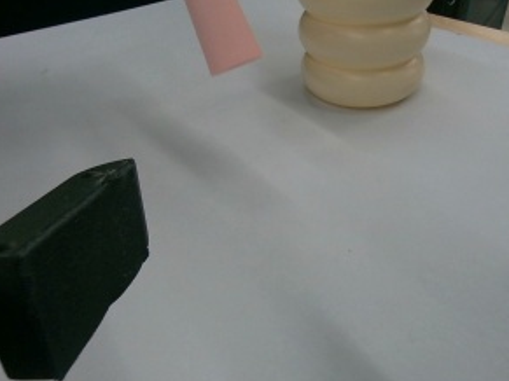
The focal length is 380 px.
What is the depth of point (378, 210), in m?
0.217
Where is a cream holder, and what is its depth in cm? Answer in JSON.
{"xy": [364, 25], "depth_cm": 26.1}
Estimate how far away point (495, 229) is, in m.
0.201
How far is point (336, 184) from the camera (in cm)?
23.7
